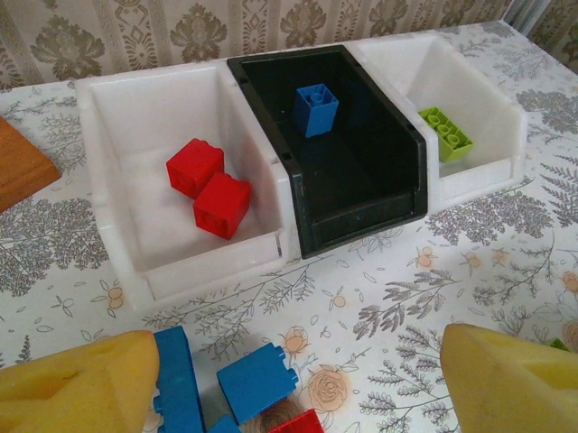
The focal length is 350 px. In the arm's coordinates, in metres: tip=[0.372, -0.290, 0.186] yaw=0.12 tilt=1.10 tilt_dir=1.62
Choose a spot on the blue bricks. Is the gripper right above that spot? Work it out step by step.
Blue bricks: at (257, 379)
Where the gripper would land: (264, 417)
Offset right in the picture ≈ -0.006 m
Offset up in the picture ≈ 0.020 m
Picture right, in the arm's axes = (cos(yaw), sin(yaw)) = (cos(0.12), sin(0.12)) = (0.993, 0.120)
Picture up, in the arm's axes = (-sin(yaw), cos(yaw)) = (-0.120, 0.993)
Move = offset right × picture right + offset up × picture up = -0.006 × (0.993, 0.120) + 0.020 × (-0.120, 0.993) = (-0.008, 0.019) m
New position = tip + move = (0.372, -0.290) + (-0.008, 0.019) = (0.364, -0.271) m
Distance to move = √((-0.008)² + 0.019²) = 0.021 m
Lined up (within 0.02 m)? 0.021 ≥ 0.02, so no
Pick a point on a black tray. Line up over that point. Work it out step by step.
Black tray: at (361, 216)
Where the gripper would land: (264, 417)
Offset right in the picture ≈ 0.069 m
Offset up in the picture ≈ 0.138 m
Picture right, in the arm's axes = (cos(yaw), sin(yaw)) = (cos(0.12), sin(0.12)) = (0.993, 0.120)
Picture up, in the arm's axes = (-sin(yaw), cos(yaw)) = (-0.120, 0.993)
Move = offset right × picture right + offset up × picture up = 0.069 × (0.993, 0.120) + 0.138 × (-0.120, 0.993) = (0.052, 0.145) m
New position = tip + move = (0.372, -0.290) + (0.052, 0.145) = (0.424, -0.145) m
Distance to move = √(0.052² + 0.145²) = 0.154 m
Lined up before the move (within 0.02 m)? 0.154 ≥ 0.02, so no
